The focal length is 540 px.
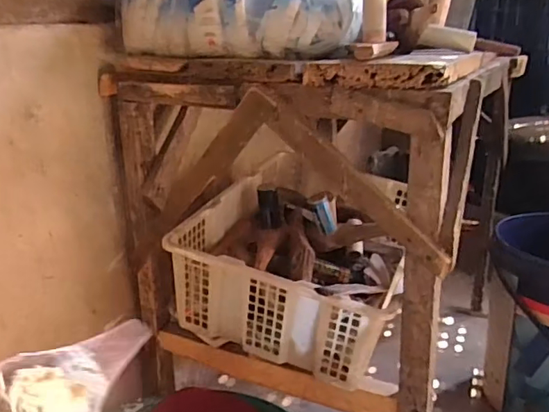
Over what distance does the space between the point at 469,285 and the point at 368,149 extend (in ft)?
2.88

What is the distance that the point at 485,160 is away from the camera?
1.40 metres

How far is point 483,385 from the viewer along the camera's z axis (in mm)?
1185

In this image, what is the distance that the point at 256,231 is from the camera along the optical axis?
41.21 inches

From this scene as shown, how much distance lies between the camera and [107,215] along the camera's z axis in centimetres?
88.4

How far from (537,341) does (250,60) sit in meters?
0.74

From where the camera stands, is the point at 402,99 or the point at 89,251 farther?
the point at 89,251

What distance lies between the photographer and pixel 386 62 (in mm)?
642

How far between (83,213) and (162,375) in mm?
348

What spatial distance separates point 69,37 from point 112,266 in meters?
0.37

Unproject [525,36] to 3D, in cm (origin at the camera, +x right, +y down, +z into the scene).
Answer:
(83.5, -56.3, 182.8)

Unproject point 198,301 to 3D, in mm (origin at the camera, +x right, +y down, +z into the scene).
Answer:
(-119, 151, 844)

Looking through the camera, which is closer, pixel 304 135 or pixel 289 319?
pixel 304 135

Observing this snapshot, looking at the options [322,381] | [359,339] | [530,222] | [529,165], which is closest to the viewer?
[359,339]

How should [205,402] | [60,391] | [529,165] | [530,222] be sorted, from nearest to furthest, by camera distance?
[60,391] → [205,402] → [530,222] → [529,165]

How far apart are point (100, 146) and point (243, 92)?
0.28m

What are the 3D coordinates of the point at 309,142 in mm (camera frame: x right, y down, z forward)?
(44, -81, 699)

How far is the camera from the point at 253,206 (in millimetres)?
1049

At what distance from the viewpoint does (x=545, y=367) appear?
3.334ft

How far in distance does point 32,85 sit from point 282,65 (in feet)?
1.10

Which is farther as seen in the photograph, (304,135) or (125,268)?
(125,268)

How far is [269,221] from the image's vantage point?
104.1 centimetres

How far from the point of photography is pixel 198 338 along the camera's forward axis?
0.89 m
